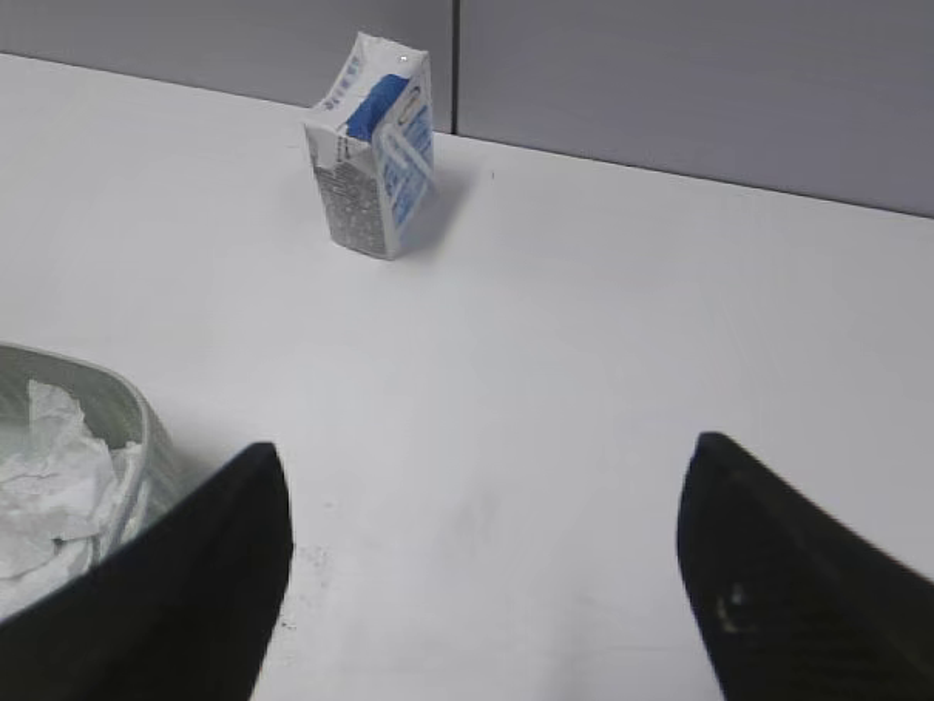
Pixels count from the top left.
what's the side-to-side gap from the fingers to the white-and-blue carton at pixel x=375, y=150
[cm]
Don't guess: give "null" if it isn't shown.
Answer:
left 4.8 centimeters
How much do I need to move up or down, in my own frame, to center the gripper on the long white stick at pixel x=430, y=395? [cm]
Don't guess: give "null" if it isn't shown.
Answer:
null
